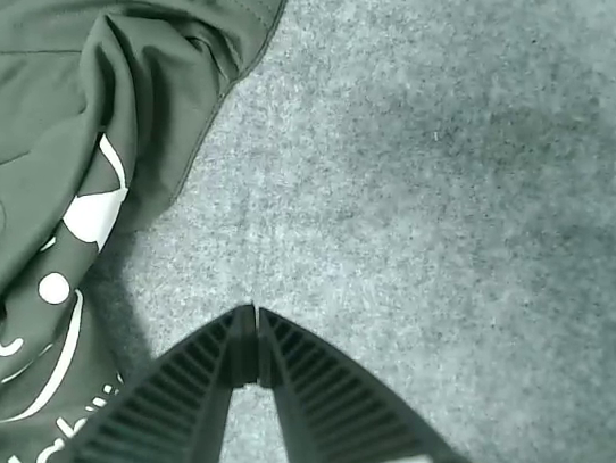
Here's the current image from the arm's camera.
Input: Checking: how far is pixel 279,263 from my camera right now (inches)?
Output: roughly 8.7 inches
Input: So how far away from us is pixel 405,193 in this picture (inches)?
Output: roughly 8.5 inches
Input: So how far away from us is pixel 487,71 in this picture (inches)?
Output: roughly 8.2 inches
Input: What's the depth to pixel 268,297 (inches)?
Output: roughly 8.8 inches
